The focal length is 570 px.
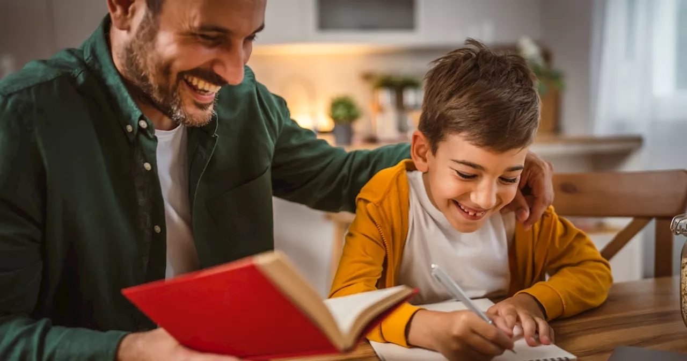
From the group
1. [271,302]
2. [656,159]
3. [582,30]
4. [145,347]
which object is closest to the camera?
[271,302]

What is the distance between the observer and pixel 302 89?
3377 millimetres

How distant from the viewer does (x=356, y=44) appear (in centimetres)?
314

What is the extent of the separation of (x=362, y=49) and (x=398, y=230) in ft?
8.06

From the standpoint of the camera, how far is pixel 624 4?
8.16 feet

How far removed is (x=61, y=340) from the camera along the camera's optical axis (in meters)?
0.73

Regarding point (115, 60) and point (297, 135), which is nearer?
point (115, 60)

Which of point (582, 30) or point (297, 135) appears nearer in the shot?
point (297, 135)

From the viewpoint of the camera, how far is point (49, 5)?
294 cm

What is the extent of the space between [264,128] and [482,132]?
0.45 metres

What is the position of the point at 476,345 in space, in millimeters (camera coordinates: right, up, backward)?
(164, -203, -698)

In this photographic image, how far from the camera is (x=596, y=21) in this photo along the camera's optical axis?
2748 mm

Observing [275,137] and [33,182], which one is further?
[275,137]

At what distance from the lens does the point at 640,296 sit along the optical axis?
0.98m

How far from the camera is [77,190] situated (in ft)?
2.87

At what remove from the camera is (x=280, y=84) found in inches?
131

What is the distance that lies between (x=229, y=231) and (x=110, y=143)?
0.28 meters

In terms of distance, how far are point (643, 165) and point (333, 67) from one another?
1.75 metres

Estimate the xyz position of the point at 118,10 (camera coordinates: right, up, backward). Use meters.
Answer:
(-0.34, 0.26, -0.87)

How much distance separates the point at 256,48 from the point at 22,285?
2.49m

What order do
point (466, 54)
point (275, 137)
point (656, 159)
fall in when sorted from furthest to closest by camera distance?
point (656, 159)
point (275, 137)
point (466, 54)

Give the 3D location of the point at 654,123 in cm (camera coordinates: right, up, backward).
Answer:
(128, 24, -233)

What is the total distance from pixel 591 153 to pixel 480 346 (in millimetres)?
2289
